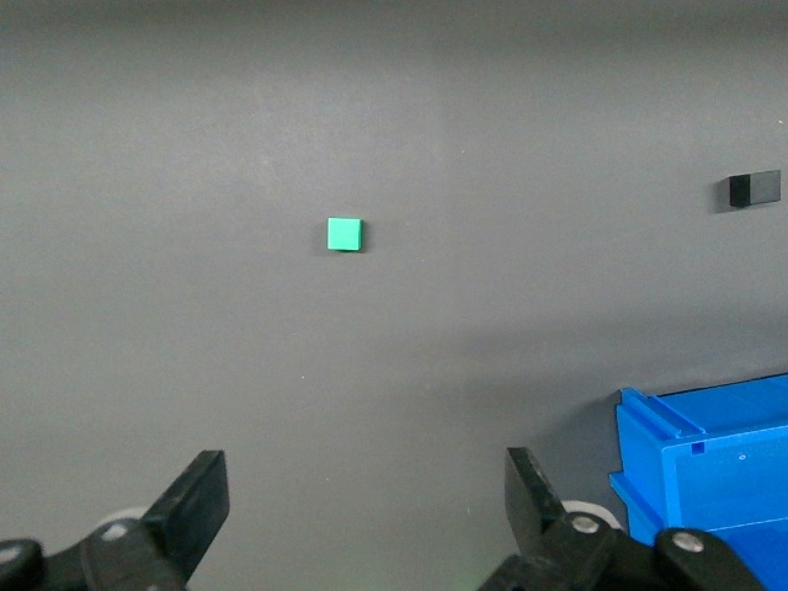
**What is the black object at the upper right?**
It is a small black block.

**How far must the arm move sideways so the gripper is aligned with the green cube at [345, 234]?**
5.2 centimetres to the left.

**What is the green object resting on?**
The green cube is resting on a plain grey surface.

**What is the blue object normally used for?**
Holding or storing things

